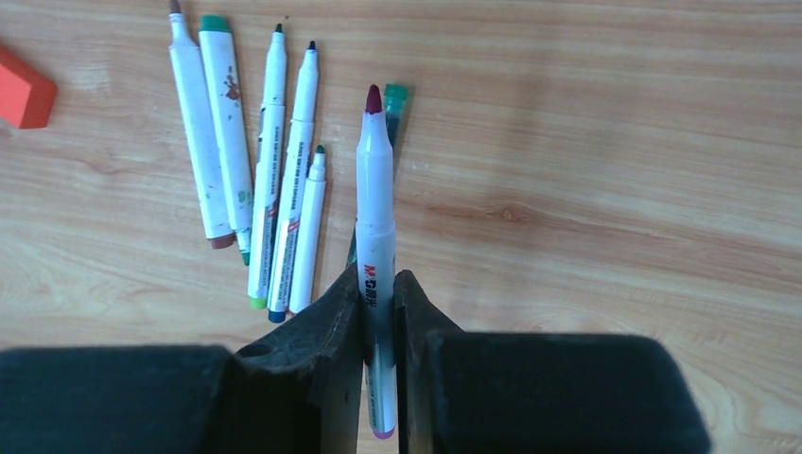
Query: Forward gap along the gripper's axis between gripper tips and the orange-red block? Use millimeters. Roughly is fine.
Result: 88
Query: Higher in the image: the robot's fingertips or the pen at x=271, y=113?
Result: the pen at x=271, y=113
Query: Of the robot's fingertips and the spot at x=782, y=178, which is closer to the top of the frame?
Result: the spot at x=782, y=178
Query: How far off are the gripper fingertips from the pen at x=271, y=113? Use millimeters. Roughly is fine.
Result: 85
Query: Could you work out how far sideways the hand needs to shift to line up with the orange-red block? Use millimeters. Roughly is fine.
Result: left: 168
